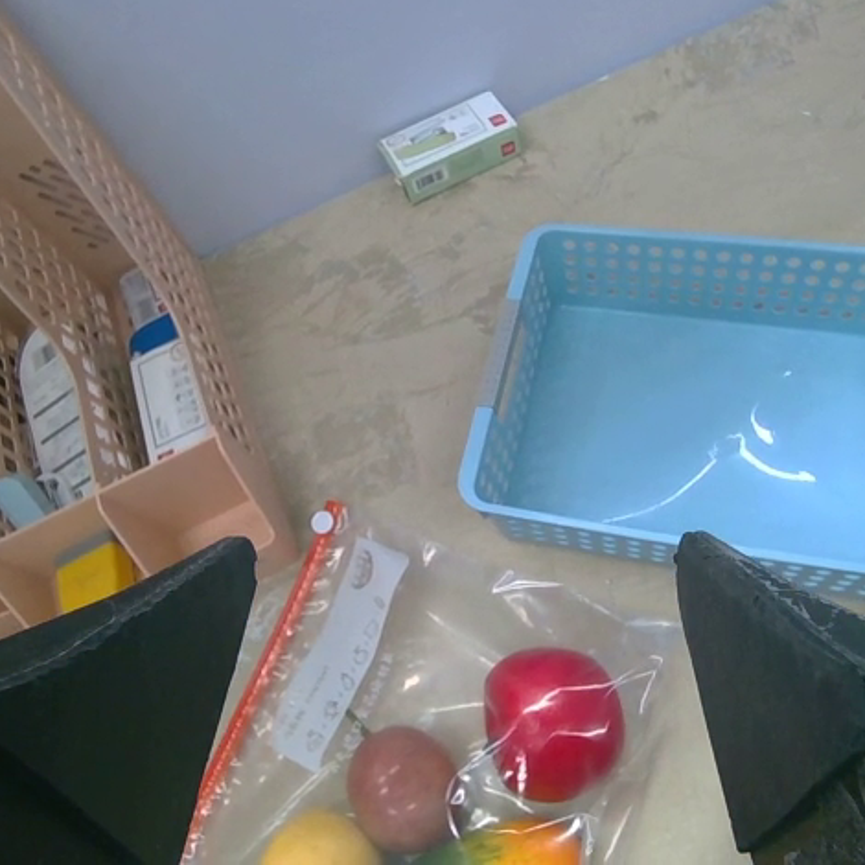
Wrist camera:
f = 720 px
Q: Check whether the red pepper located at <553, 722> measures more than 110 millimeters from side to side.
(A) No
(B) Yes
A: A
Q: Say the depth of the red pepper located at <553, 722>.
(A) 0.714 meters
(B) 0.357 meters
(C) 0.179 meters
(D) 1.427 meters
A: B
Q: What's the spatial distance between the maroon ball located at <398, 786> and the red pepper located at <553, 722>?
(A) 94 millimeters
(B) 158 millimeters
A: A
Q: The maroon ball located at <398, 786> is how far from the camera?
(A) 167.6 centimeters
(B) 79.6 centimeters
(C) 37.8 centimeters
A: C
